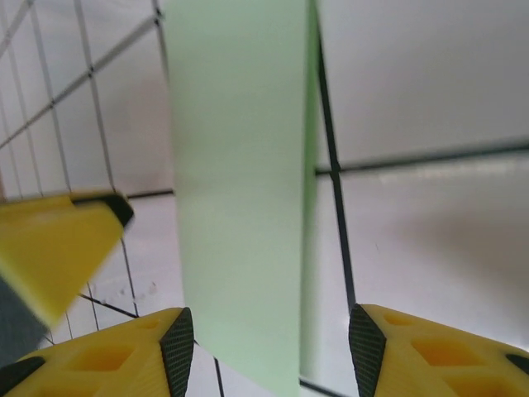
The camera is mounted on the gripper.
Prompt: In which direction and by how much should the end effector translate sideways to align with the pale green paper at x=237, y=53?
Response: Left: 1.5 centimeters.

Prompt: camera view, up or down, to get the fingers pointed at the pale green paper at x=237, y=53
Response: Up.

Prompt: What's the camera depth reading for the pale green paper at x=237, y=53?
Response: 15.0 centimeters.

